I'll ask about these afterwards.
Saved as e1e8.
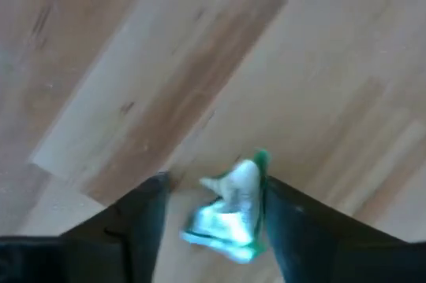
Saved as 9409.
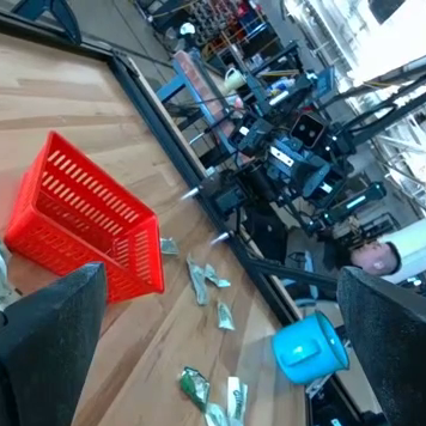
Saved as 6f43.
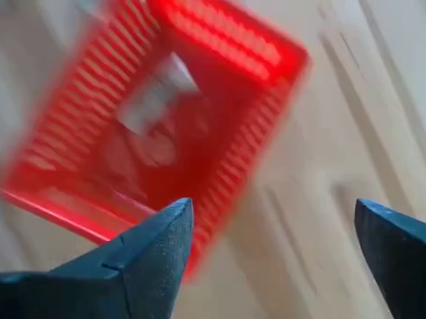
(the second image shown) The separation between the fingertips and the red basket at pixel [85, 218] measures 13 in.
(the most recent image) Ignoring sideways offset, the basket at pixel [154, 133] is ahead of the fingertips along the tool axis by 4 in.
